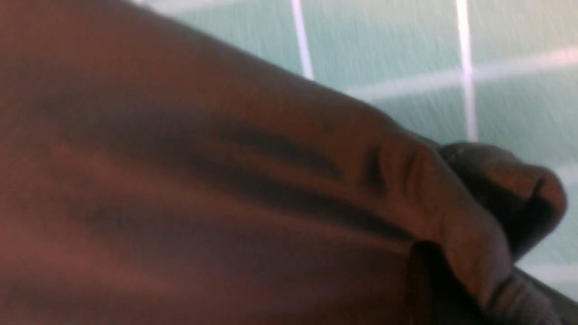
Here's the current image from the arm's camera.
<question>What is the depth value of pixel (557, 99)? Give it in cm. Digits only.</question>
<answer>11.4</answer>
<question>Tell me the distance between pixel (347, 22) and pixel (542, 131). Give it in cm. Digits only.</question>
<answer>6.3</answer>
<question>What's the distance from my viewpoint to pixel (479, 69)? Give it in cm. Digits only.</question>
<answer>11.3</answer>
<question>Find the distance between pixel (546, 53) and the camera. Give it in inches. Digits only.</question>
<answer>4.3</answer>
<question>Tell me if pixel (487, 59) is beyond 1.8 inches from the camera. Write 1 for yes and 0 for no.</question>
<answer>1</answer>
